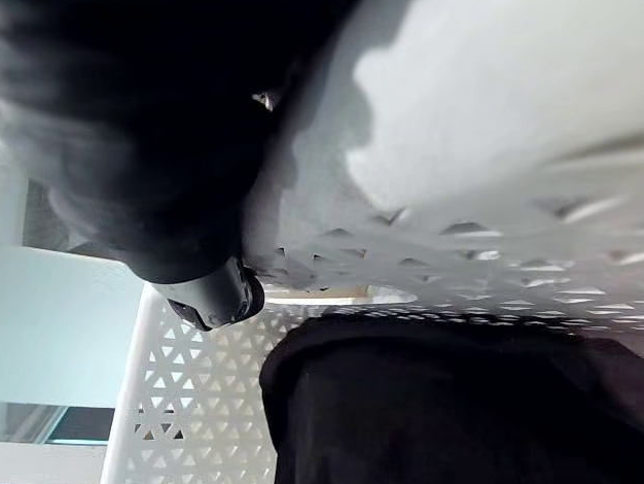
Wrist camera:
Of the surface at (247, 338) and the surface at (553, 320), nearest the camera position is the surface at (553, 320).
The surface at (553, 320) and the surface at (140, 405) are 21.8 cm apart.
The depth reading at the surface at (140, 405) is 17.4 cm.
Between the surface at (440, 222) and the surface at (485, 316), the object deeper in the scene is the surface at (485, 316).
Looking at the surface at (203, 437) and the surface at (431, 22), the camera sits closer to the surface at (431, 22).
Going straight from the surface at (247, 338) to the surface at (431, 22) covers 21.2 cm.
